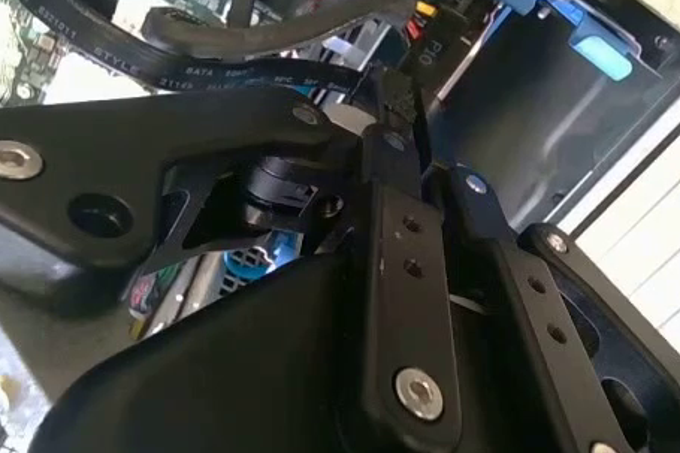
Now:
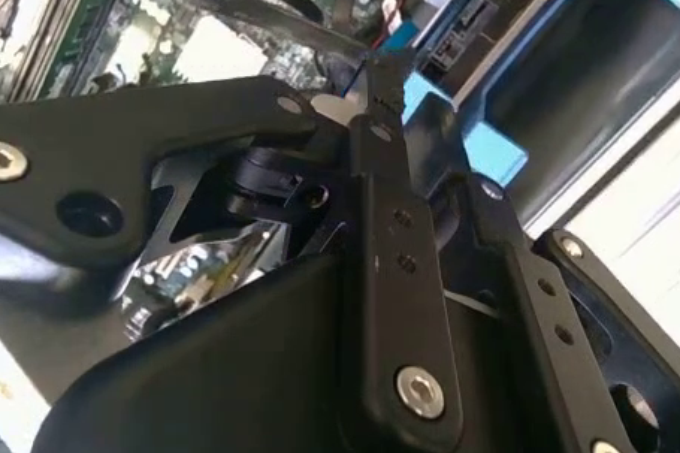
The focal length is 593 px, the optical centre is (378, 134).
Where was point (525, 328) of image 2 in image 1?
on the gripper
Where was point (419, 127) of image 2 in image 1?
hidden
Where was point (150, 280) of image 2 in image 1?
hidden
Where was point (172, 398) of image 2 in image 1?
on the gripper
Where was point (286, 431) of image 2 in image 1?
on the gripper
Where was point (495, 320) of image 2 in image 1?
on the gripper
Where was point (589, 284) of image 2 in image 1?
on the gripper
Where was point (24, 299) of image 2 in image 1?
on the gripper
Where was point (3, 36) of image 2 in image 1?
out of view
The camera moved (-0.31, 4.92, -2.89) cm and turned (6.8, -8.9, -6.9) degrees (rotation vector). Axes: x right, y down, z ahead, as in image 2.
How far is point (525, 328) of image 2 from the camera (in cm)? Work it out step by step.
Match in image 1: it moves with the camera, so can't triangulate
Estimated depth ≈ 8.2 cm
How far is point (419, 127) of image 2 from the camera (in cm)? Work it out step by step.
Match in image 1: hidden, so can't triangulate
Estimated depth ≈ 14.3 cm
